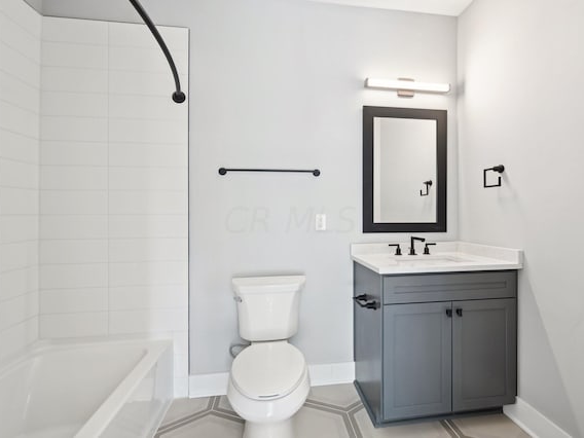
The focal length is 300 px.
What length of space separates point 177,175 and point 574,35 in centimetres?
216

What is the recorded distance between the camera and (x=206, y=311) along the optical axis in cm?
192

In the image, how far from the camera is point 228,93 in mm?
1921

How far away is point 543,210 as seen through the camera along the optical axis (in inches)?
59.8

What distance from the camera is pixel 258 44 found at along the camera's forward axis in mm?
1944

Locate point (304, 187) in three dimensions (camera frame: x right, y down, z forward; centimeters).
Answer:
(9, -21, 200)

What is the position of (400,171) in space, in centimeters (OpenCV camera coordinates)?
(76, -34, 209)

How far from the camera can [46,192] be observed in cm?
177

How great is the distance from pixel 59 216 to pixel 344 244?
1.81 m

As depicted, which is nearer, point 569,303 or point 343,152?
point 569,303

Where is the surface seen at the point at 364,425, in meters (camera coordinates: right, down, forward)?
(0.40, 1.14, 1.65)

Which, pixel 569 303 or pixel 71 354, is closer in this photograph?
pixel 569 303

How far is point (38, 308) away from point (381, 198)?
7.49 feet

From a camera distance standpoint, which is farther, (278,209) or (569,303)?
(278,209)

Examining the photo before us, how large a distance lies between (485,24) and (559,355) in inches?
77.4

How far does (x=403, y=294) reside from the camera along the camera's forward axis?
1.59 meters

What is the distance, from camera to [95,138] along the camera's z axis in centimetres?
180

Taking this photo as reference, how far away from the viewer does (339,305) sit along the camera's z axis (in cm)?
205

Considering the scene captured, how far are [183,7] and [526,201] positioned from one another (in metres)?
2.34

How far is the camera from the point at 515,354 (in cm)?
169

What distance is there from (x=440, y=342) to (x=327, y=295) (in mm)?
722
